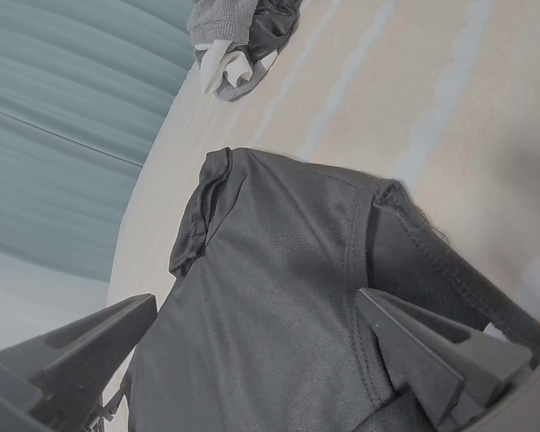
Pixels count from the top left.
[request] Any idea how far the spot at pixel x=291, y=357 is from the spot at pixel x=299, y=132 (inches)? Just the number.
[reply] 6.3
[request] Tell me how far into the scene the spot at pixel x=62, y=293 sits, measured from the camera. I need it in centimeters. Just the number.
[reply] 165.6
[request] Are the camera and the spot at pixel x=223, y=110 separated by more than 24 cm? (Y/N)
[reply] Y
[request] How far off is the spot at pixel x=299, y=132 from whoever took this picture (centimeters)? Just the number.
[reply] 17.0
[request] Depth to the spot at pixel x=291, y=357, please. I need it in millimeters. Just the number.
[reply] 122
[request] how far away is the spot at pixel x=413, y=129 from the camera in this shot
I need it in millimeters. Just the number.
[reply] 100
